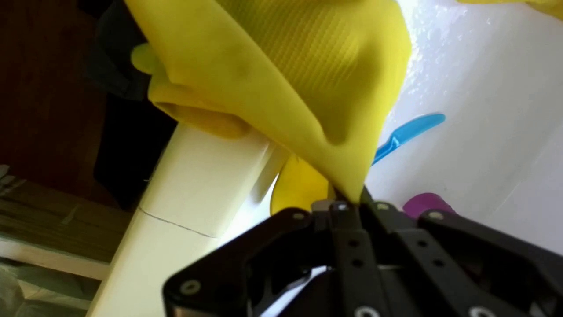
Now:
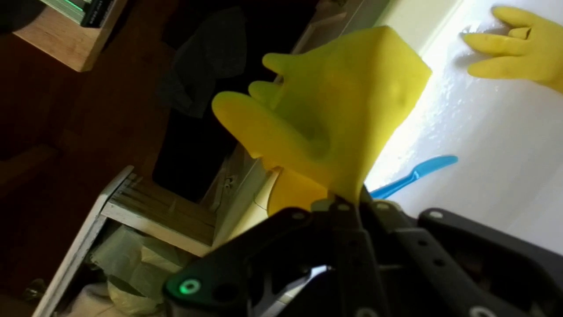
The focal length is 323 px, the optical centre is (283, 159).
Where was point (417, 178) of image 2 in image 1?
[397, 145]
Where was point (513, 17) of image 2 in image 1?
out of view
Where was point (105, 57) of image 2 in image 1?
[14, 36]
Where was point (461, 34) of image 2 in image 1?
out of view
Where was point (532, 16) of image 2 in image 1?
out of view
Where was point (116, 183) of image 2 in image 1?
out of view
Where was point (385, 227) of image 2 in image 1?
on the gripper
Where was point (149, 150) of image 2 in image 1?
[87, 145]
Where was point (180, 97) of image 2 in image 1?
[113, 79]
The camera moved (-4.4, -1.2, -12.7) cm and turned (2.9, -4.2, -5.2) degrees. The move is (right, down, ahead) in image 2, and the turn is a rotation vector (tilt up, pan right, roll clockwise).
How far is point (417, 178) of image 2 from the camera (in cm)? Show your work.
Same point in image 1: (397, 145)
Lens distortion: small
Corrected for the turn = (397, 145) rotated by (-2.9, 4.2, 5.2) degrees = (424, 173)
Shift in x = 424 − 417 = 7 px, too small to triangulate
Estimated depth ≈ 53.1 cm
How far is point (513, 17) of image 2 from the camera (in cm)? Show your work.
Same point in image 1: out of view, so can't triangulate
Estimated depth ≈ 45.5 cm
